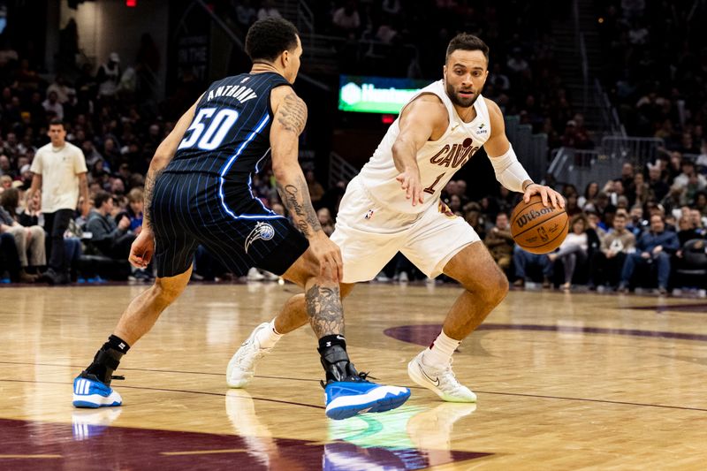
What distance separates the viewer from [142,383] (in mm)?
5715

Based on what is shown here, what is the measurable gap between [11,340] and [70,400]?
2.69 meters

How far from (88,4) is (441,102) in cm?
2202

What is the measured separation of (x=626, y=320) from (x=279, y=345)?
15.4 ft

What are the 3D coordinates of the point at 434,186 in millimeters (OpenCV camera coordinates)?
(423, -259, 5797)

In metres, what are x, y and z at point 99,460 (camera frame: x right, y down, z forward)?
(-0.86, 0.76, 3.76)

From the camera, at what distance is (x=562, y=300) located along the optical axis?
1429 centimetres

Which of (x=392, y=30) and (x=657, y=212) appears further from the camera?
(x=392, y=30)

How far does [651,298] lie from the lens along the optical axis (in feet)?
50.6

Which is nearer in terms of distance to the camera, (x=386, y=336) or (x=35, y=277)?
(x=386, y=336)

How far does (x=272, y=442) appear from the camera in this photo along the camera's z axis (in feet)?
13.7

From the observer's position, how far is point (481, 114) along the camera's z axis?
5723mm

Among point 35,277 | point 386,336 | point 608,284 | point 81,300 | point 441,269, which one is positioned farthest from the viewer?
point 608,284

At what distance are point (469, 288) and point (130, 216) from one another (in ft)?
36.2

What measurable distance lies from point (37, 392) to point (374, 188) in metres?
1.97

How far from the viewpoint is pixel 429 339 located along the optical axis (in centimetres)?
863

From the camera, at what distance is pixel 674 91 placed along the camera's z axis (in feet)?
79.5

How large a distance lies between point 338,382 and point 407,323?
18.9 feet

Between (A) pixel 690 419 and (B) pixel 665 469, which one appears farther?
(A) pixel 690 419

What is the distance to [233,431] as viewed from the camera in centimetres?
439

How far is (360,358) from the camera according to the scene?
7195mm

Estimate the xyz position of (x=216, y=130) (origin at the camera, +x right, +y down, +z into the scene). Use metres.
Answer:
(-0.59, -0.46, 4.82)

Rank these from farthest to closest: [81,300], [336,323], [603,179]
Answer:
1. [603,179]
2. [81,300]
3. [336,323]
